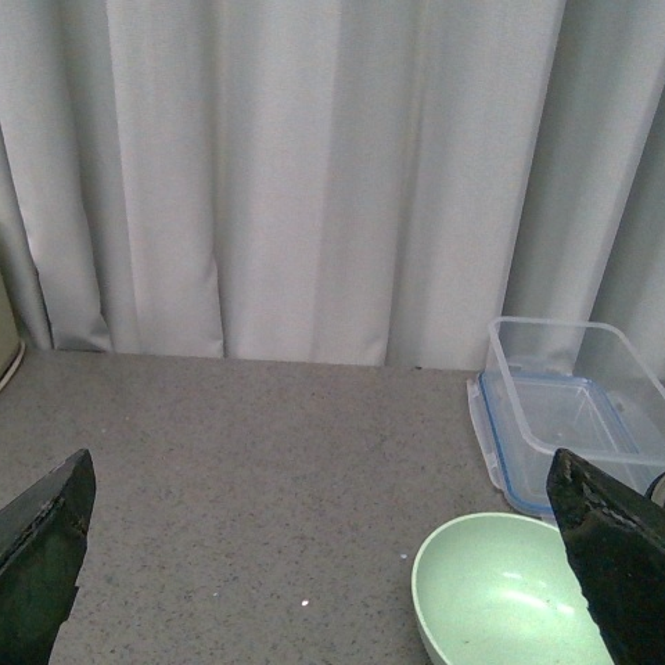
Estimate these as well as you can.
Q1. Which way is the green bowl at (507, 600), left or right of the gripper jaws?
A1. Right

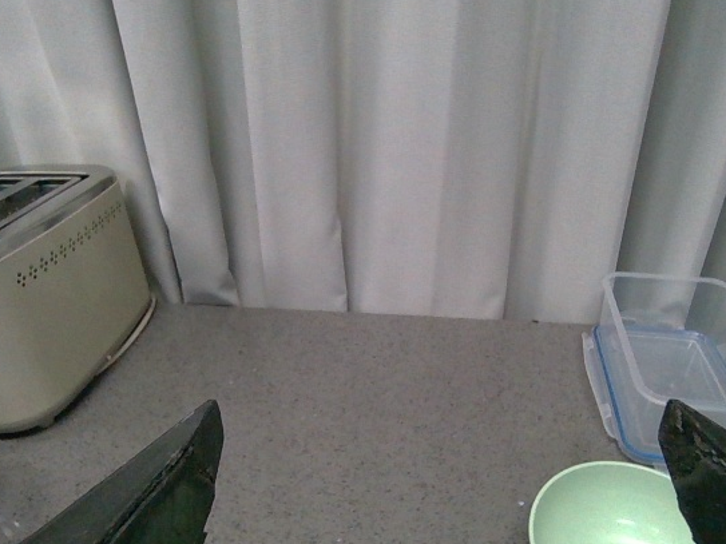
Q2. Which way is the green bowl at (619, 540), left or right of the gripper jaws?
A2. Right

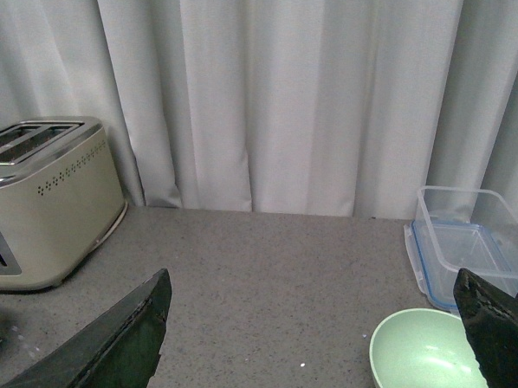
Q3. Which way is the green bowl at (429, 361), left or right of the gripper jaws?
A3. Right

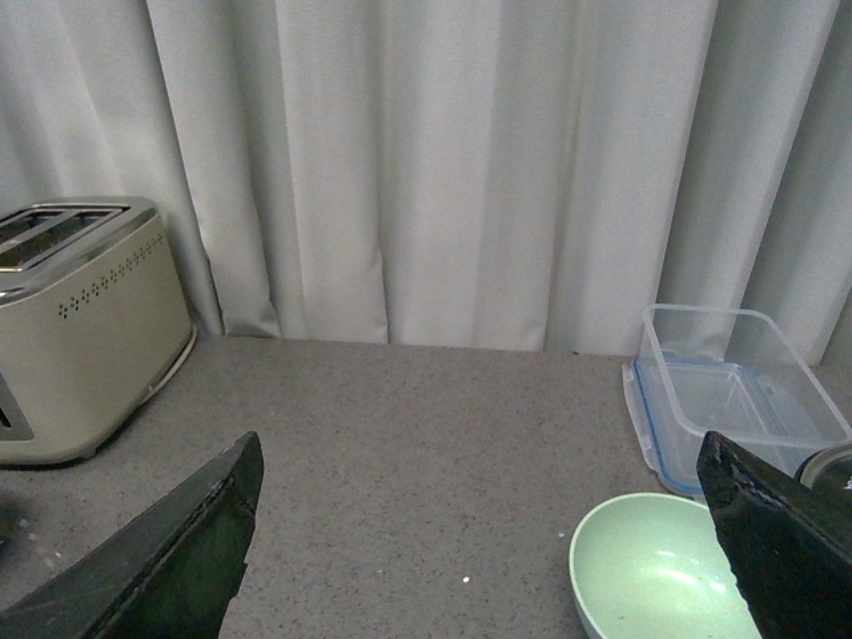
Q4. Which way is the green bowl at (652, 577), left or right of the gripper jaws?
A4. Right

